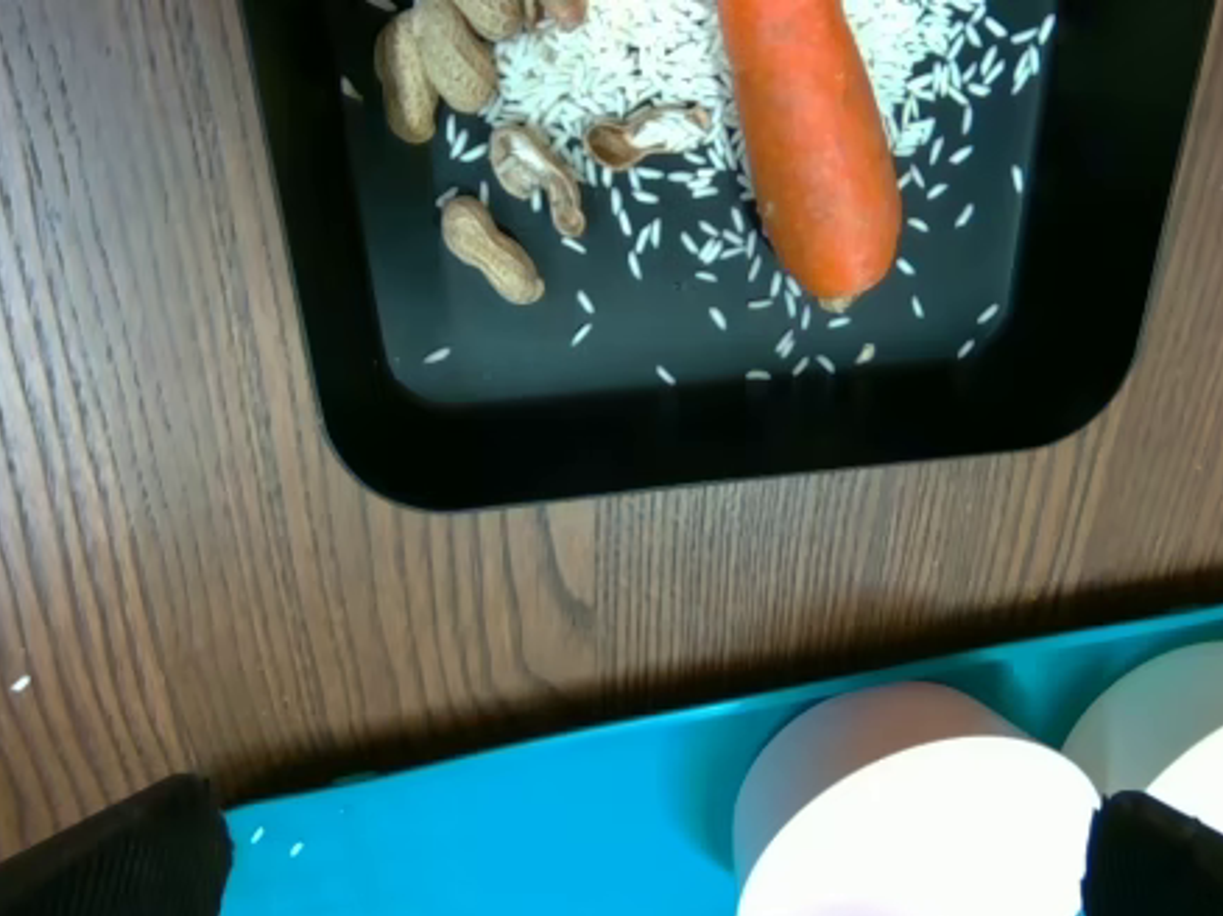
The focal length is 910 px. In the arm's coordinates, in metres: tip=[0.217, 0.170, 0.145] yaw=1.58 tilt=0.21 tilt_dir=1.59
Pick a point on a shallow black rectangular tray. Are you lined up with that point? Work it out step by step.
Shallow black rectangular tray: at (554, 420)
Where the gripper would land: (530, 381)
Gap right in the image ≈ 0.006 m
Gap up in the image ≈ -0.010 m
Image right, in the arm's axes = (cos(yaw), sin(yaw)) = (cos(1.58), sin(1.58)) = (-0.009, 1.000)
Image up, in the arm's axes = (-sin(yaw), cos(yaw)) = (-1.000, -0.009)
Move = gap right × image right + gap up × image up = 0.006 × (-0.009, 1.000) + (-0.010) × (-1.000, -0.009) = (0.010, 0.006) m
Target = tip + move = (0.217, 0.170) + (0.010, 0.006) = (0.227, 0.176) m
Distance to move = √(0.010² + 0.006²) = 0.012 m
Lined up (within 0.02 m)? 0.012 < 0.02, so yes
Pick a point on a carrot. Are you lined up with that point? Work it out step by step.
Carrot: at (813, 129)
Where the gripper would land: (530, 381)
Gap right in the image ≈ 0.060 m
Gap up in the image ≈ 0.059 m
Image right, in the arm's axes = (cos(yaw), sin(yaw)) = (cos(1.58), sin(1.58)) = (-0.009, 1.000)
Image up, in the arm's axes = (-sin(yaw), cos(yaw)) = (-1.000, -0.009)
Move = gap right × image right + gap up × image up = 0.060 × (-0.009, 1.000) + 0.059 × (-1.000, -0.009) = (-0.060, 0.059) m
Target = tip + move = (0.217, 0.170) + (-0.060, 0.059) = (0.157, 0.229) m
Distance to move = √((-0.060)² + 0.059²) = 0.084 m
Lined up (within 0.02 m)? 0.084 ≥ 0.02, so no
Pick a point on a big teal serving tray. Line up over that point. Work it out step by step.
Big teal serving tray: at (503, 875)
Where the gripper would land: (530, 381)
Gap right in the image ≈ -0.018 m
Gap up in the image ≈ -0.171 m
Image right, in the arm's axes = (cos(yaw), sin(yaw)) = (cos(1.58), sin(1.58)) = (-0.009, 1.000)
Image up, in the arm's axes = (-sin(yaw), cos(yaw)) = (-1.000, -0.009)
Move = gap right × image right + gap up × image up = -0.018 × (-0.009, 1.000) + (-0.171) × (-1.000, -0.009) = (0.171, -0.016) m
Target = tip + move = (0.217, 0.170) + (0.171, -0.016) = (0.388, 0.154) m
Distance to move = √(0.171² + (-0.016)²) = 0.172 m
Already lined up (within 0.02 m)? 0.172 ≥ 0.02, so no
